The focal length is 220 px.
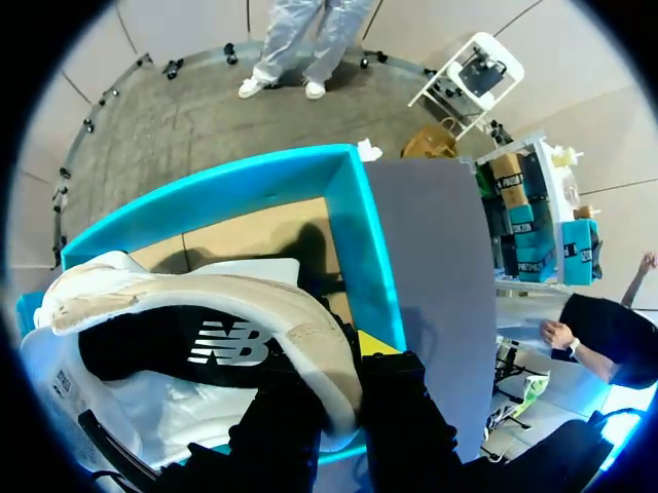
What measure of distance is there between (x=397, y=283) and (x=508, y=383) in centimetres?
134.9

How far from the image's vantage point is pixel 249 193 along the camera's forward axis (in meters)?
0.198

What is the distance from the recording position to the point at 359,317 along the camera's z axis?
26.4cm

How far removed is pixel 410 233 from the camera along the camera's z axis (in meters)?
0.332

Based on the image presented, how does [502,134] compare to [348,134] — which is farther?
[502,134]

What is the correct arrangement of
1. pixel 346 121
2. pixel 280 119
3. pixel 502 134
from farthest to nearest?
pixel 502 134 → pixel 346 121 → pixel 280 119

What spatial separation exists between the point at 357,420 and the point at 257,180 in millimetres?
186

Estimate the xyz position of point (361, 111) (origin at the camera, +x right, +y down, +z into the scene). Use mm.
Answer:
(111, -885, 1145)

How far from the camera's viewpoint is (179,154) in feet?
2.861

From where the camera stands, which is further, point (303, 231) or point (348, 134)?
point (348, 134)

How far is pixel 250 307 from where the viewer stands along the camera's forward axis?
7.2 cm

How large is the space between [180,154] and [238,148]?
14.63 inches

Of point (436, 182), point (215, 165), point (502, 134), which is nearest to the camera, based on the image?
point (436, 182)

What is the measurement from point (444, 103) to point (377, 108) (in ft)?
2.374

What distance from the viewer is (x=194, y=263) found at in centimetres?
24.7

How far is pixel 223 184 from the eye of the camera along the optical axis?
0.155 meters

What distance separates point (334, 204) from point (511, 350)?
6.948 ft

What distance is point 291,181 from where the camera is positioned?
20.0 centimetres

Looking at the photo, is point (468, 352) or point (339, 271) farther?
point (468, 352)

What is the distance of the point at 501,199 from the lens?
0.944 metres

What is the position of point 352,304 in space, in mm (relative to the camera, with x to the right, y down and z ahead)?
(11, 69, 282)

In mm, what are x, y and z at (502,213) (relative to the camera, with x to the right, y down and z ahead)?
(894, -223, 967)

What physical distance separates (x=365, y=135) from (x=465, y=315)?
3.732 ft
